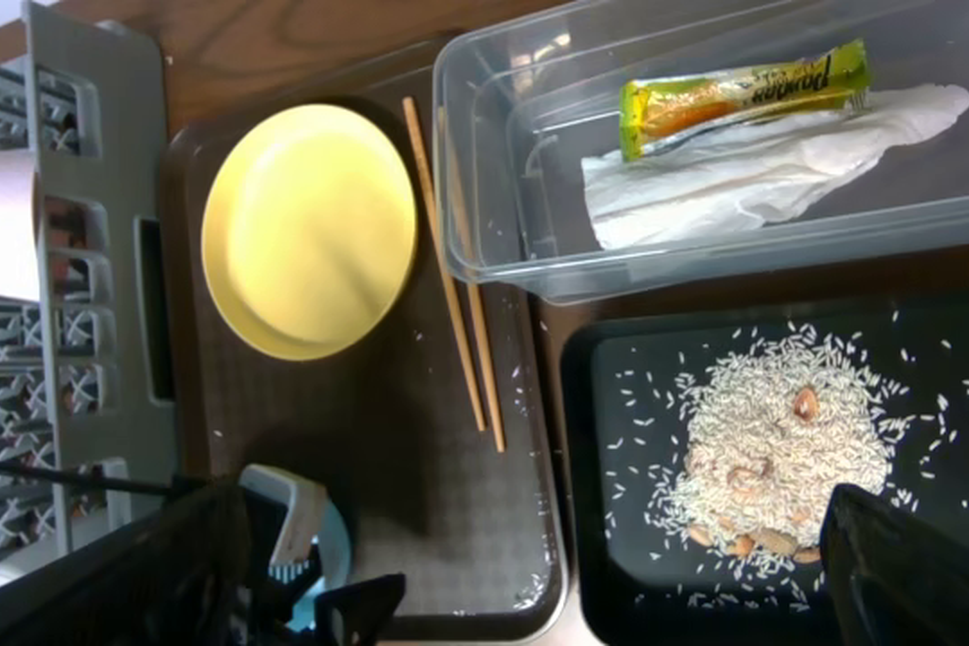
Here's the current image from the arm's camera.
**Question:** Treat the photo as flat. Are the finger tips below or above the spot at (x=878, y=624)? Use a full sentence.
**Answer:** In the photo, the finger tips are above the spot at (x=878, y=624).

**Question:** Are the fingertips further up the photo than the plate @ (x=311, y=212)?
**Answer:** No.

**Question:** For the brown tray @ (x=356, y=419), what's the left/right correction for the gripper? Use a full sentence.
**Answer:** Relative to the jaws, the side-to-side position of the brown tray is 12.6 centimetres to the left.

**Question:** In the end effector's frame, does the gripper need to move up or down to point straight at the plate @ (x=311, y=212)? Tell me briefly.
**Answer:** Go down.

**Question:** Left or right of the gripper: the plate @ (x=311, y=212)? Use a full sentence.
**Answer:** The side of the gripper that the plate is on is the left.

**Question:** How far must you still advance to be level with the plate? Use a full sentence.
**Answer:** The axial distance from the jaws to the plate is 35.9 centimetres.

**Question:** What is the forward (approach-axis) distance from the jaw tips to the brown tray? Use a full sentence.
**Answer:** Ignoring sideways offset, the brown tray is ahead of the fingertips along the gripper's pointing direction by 28.1 centimetres.

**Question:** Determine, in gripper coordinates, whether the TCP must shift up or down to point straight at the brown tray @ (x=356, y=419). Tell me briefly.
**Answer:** Move down.

